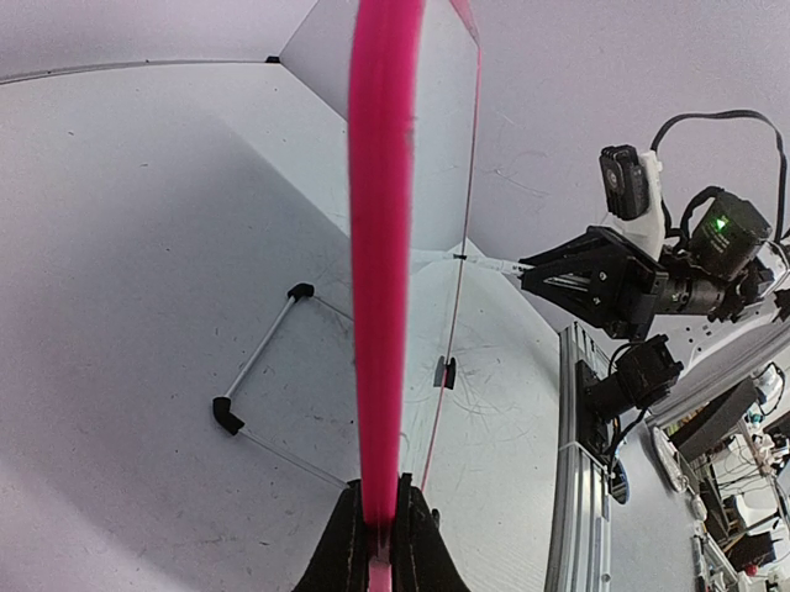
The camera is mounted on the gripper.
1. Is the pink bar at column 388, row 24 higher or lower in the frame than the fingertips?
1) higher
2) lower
1) higher
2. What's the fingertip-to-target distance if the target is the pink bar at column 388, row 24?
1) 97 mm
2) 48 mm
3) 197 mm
1) 97 mm
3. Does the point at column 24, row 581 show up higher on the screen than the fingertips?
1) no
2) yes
1) no
